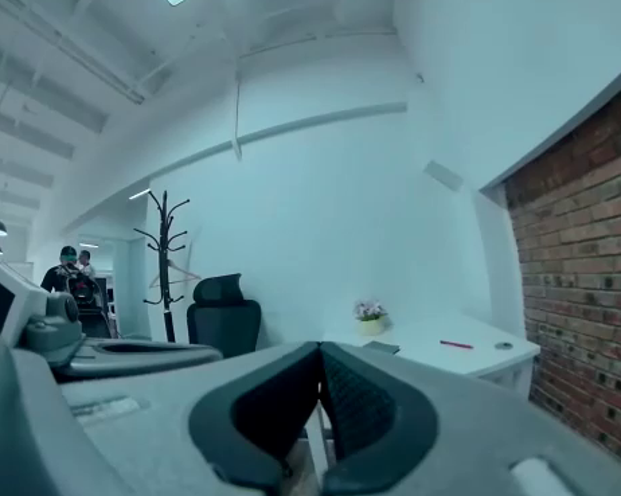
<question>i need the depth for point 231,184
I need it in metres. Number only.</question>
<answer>1.478</answer>
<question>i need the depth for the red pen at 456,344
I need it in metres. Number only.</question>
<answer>0.657</answer>
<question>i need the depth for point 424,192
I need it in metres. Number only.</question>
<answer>1.144</answer>
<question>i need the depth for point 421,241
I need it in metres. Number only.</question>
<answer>1.117</answer>
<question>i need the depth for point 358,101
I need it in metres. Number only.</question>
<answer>1.256</answer>
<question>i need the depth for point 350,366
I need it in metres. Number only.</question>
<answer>0.081</answer>
